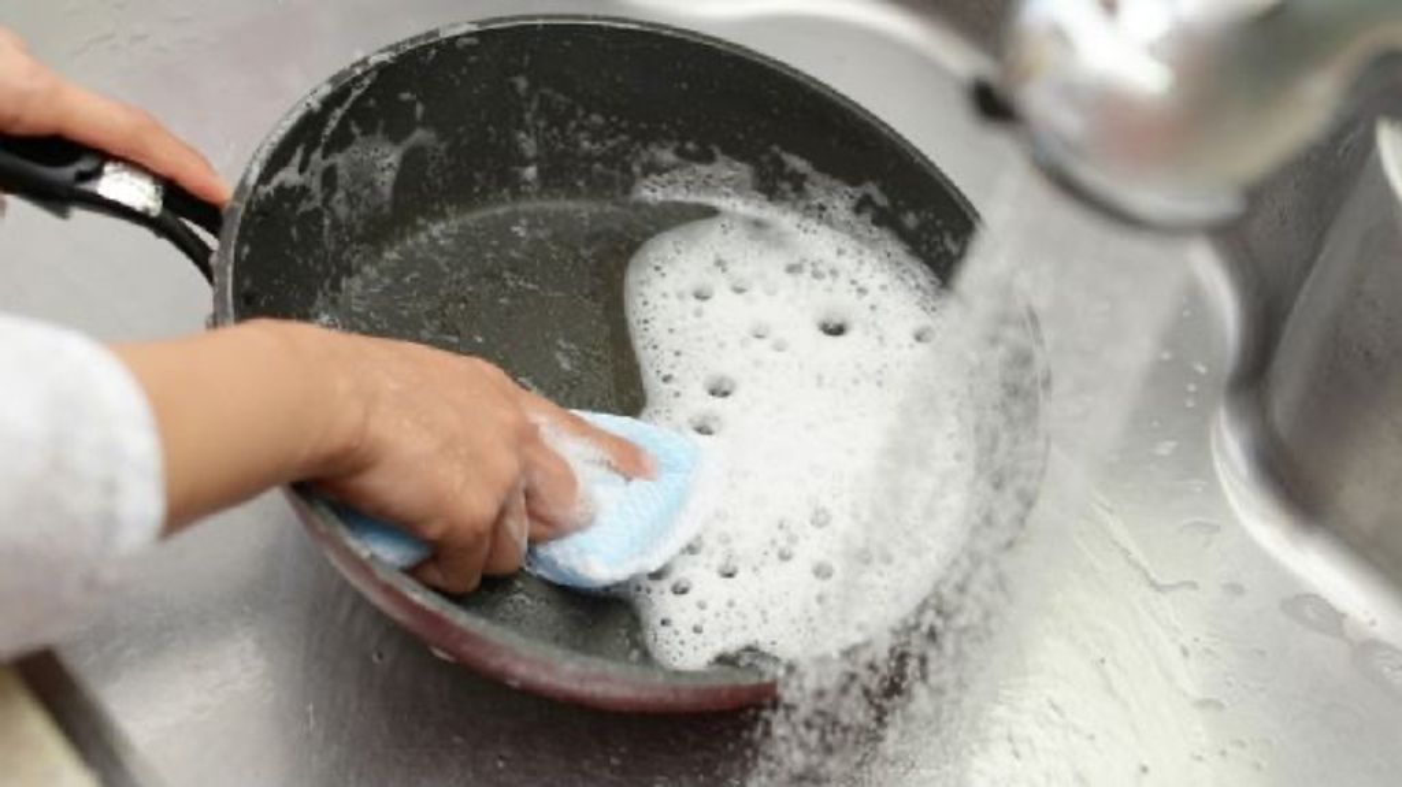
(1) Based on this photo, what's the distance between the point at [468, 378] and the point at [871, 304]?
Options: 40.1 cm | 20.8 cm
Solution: 20.8 cm
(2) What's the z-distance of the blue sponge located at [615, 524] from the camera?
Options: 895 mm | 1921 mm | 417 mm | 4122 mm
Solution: 895 mm
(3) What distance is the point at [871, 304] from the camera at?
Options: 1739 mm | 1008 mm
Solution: 1008 mm
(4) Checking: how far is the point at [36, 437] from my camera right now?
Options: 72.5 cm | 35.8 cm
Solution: 72.5 cm
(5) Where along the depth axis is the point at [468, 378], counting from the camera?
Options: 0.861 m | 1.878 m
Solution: 0.861 m
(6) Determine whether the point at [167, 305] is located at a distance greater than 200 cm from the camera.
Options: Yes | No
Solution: No
